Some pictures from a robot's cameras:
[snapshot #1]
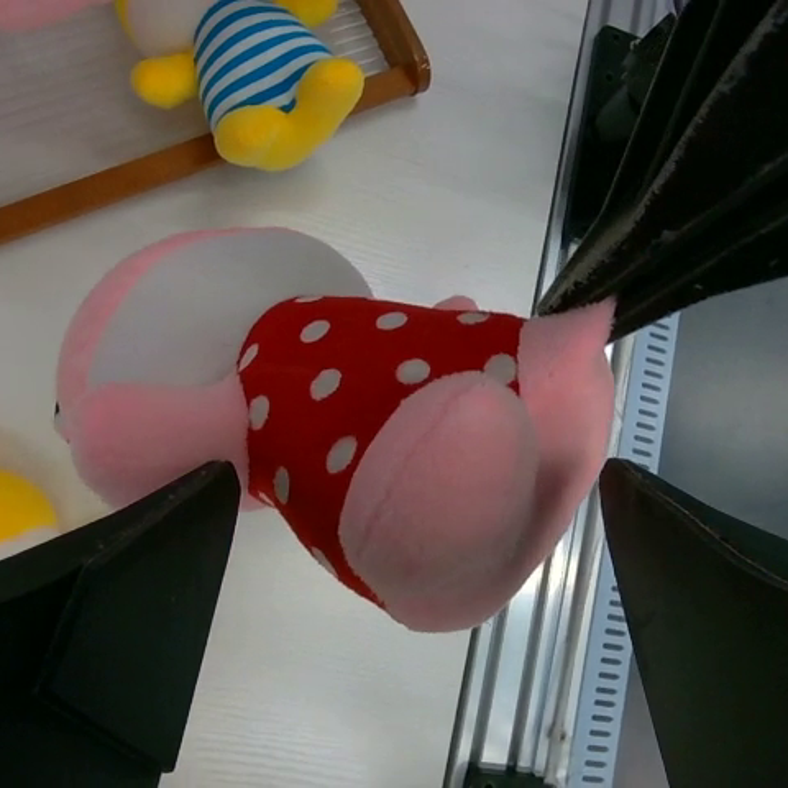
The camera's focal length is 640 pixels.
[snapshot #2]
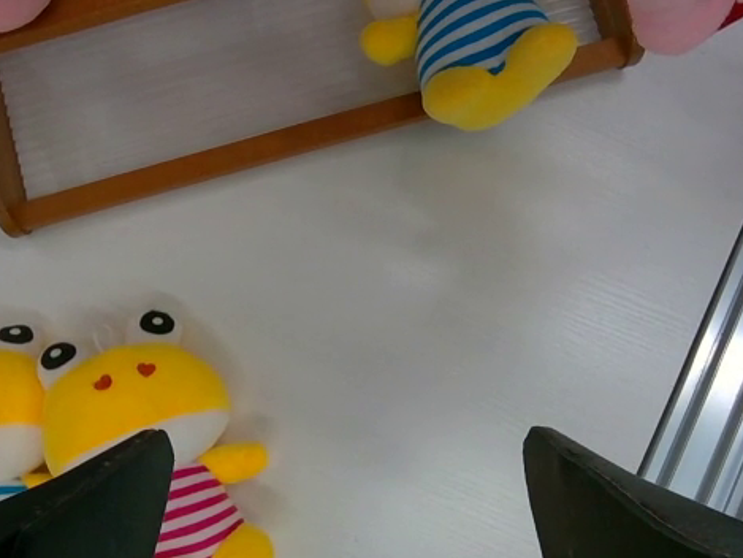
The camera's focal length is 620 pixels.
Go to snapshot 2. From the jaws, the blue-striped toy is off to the right as seen in the photo.
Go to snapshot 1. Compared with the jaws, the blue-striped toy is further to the left in the image.
